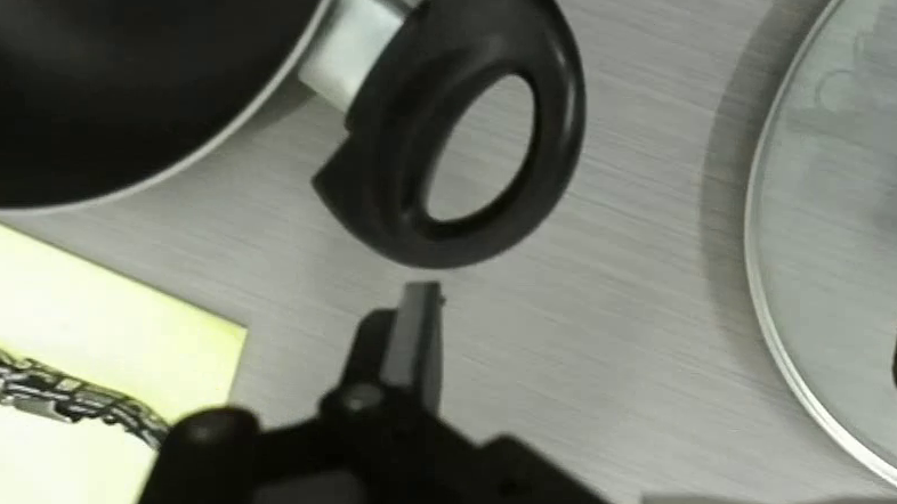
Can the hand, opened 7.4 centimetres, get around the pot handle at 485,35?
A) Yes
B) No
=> A)
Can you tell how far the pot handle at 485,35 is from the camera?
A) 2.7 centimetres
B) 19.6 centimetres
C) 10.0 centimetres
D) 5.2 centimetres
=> B)
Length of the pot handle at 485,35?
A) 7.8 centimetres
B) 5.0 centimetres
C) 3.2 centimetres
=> A)
